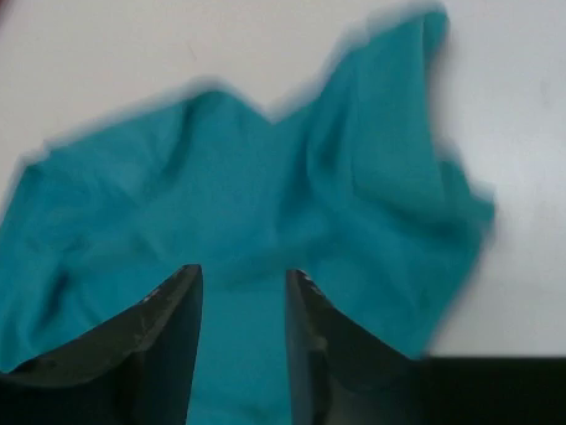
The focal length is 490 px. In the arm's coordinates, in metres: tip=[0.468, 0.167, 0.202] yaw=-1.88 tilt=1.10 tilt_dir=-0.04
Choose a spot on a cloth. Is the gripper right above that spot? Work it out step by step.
Cloth: at (339, 192)
Spot straight below the gripper: (377, 292)
Error right in the image ~ -0.020 m
Error up in the image ~ 0.064 m
Image right, in the arm's axes = (cos(yaw), sin(yaw)) = (cos(-1.88), sin(-1.88)) = (-0.304, -0.953)
Image up, in the arm's axes = (-sin(yaw), cos(yaw)) = (0.953, -0.304)
Move = error right * image right + error up * image up = -0.020 * (-0.304, -0.953) + 0.064 * (0.953, -0.304) = (0.067, 0.000) m
New position = tip + move = (0.468, 0.167) + (0.067, 0.000) = (0.535, 0.167) m
Length of the move = sqrt(0.067**2 + 0.000**2) = 0.067 m
Lined up (within 0.02 m)? 0.067 >= 0.02, so no
